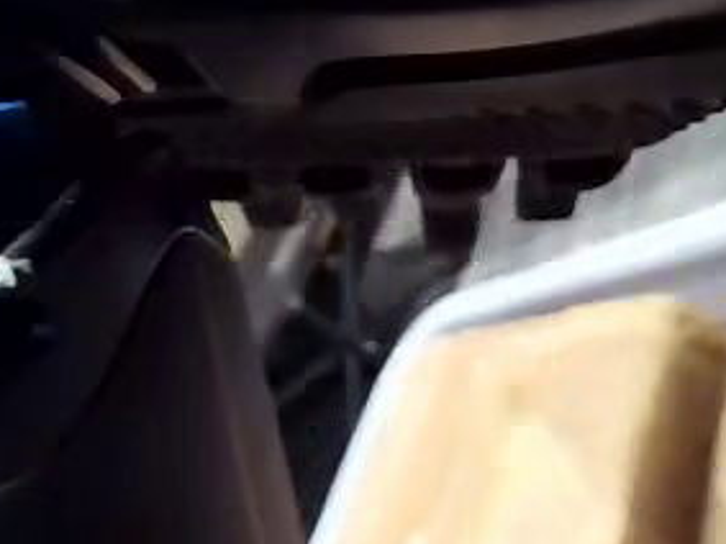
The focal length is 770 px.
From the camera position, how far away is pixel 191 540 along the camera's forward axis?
0.205ft

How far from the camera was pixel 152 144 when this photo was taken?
0.063 meters

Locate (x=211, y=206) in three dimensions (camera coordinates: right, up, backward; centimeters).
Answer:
(-1.5, 0.6, -7.4)

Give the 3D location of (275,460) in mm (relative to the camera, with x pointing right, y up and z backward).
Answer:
(-9, -19, -77)

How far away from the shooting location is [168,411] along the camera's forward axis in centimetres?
6.0

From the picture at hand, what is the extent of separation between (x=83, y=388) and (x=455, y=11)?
0.123ft

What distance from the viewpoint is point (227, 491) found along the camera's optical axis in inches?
2.64

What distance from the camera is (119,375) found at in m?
0.055

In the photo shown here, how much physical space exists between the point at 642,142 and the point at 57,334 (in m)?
0.056

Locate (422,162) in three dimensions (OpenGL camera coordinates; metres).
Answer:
(0.006, 0.011, -0.077)

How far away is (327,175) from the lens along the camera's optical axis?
7.6 centimetres

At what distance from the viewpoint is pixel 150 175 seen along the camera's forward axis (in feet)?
0.202

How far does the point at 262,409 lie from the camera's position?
75mm

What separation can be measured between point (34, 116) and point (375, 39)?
0.026 meters

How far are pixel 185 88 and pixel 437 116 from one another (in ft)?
0.074

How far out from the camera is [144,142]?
0.062m

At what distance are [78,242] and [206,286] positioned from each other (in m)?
0.015
